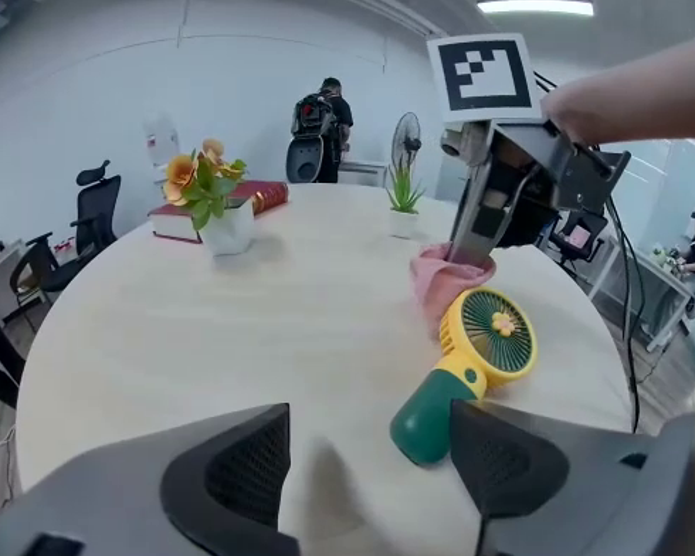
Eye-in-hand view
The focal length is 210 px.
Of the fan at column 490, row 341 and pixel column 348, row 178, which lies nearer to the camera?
The fan at column 490, row 341.
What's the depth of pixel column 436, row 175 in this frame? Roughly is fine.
12 feet.
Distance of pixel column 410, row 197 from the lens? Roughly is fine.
1 foot.
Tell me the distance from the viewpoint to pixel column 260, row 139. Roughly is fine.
7 feet.
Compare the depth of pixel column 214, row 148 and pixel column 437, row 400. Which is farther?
Pixel column 214, row 148.
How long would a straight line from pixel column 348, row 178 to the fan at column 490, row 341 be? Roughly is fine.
10 feet.
